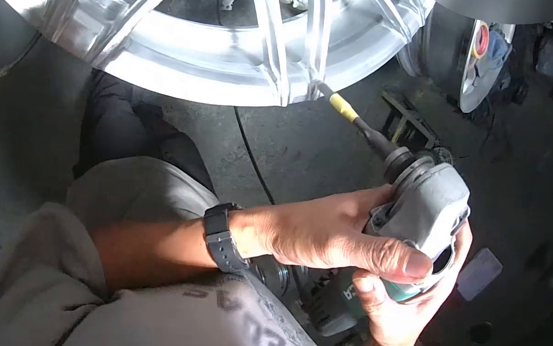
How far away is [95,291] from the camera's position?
20.6 centimetres

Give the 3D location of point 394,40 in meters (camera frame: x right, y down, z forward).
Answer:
(0.164, -0.168, 0.320)

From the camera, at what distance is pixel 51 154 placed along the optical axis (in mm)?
394

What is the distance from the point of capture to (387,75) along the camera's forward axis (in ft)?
6.02

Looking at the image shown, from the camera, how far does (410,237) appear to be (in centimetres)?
17.4

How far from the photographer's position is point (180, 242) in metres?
0.23

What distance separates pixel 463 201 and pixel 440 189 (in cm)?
2.7

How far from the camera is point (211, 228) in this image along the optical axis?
0.755ft

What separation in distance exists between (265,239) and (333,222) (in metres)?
0.06

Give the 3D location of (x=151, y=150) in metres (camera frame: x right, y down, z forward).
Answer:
(-0.247, -0.044, 0.521)

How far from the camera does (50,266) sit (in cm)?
18.0

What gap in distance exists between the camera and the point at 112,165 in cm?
42.6

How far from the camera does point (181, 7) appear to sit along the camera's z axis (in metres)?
0.87

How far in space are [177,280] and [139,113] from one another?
0.47 meters

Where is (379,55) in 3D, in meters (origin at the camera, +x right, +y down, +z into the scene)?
(0.138, -0.145, 0.324)
